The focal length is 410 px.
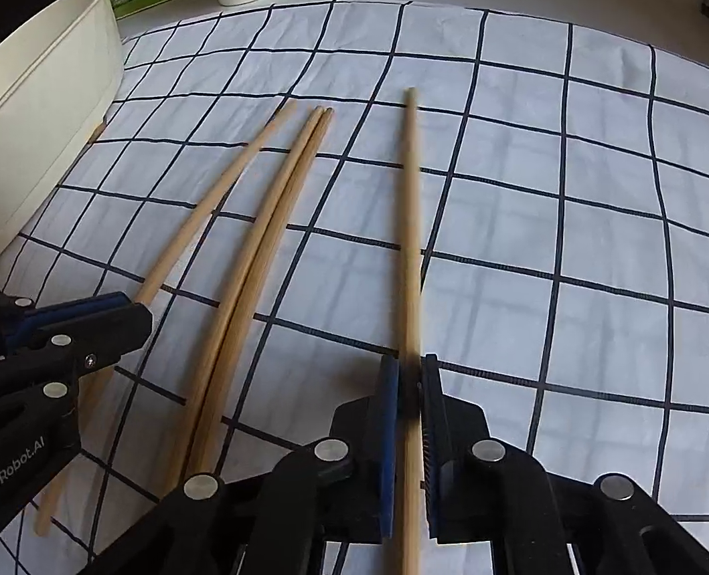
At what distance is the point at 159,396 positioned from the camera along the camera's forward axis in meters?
0.14

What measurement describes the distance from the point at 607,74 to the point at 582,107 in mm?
26

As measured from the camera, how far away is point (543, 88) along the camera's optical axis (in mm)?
172

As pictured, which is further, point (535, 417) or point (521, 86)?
point (521, 86)

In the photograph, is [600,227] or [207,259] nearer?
[600,227]

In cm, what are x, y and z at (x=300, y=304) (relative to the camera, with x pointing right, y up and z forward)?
(-1.9, -0.6, 14.5)

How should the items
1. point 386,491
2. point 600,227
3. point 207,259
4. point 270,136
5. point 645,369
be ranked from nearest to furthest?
1. point 386,491
2. point 645,369
3. point 600,227
4. point 207,259
5. point 270,136

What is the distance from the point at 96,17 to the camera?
0.18m

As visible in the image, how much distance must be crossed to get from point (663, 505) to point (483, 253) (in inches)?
4.37

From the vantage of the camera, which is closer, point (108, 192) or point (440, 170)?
point (440, 170)

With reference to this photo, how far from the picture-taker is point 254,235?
0.16 meters

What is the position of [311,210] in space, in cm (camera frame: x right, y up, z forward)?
(-1.7, 3.1, 16.3)

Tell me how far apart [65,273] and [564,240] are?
0.23m

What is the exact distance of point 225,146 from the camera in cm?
19.1

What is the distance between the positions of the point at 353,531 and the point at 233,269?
113 millimetres

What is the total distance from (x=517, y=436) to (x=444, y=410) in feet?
0.13

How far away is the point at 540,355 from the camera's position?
0.12 meters

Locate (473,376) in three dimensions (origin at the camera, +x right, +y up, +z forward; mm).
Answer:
(37, -28, 124)

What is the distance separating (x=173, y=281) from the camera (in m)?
0.16

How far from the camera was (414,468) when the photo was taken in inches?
4.46

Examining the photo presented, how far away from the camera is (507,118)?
17.2 cm

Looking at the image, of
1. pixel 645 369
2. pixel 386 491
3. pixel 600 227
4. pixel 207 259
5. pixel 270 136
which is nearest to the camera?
pixel 386 491

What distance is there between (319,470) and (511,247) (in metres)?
0.11
